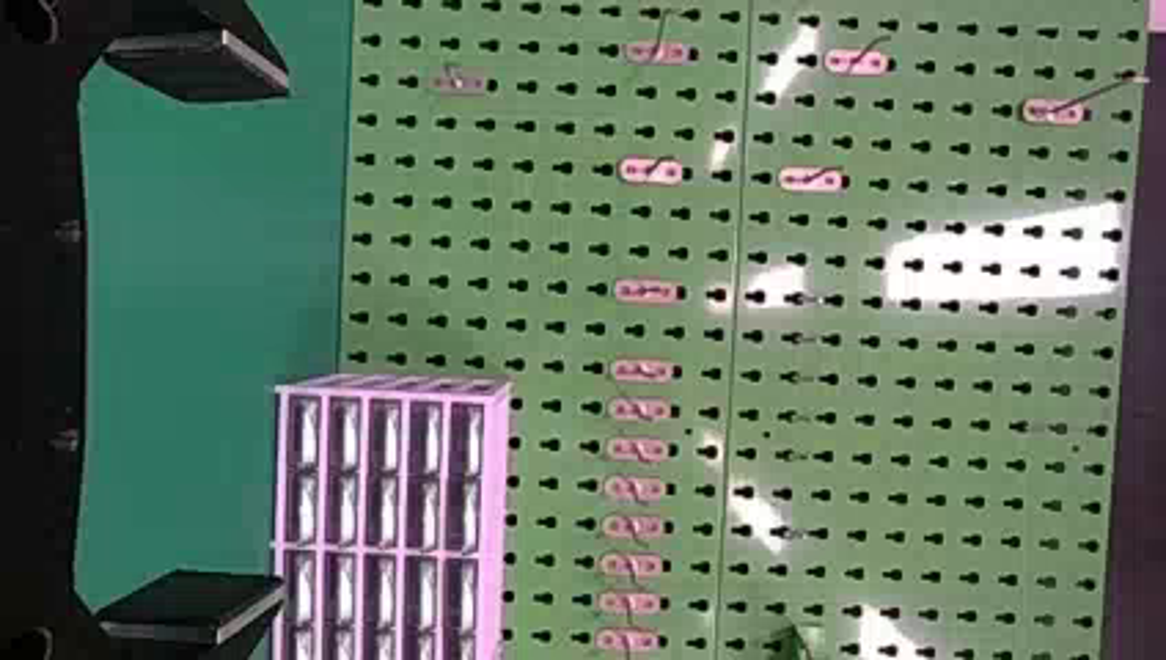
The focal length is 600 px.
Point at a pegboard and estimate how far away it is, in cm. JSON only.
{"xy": [884, 336], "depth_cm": 74.6}
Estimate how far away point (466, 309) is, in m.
0.746
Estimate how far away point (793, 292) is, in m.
0.763
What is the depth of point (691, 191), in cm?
74.1
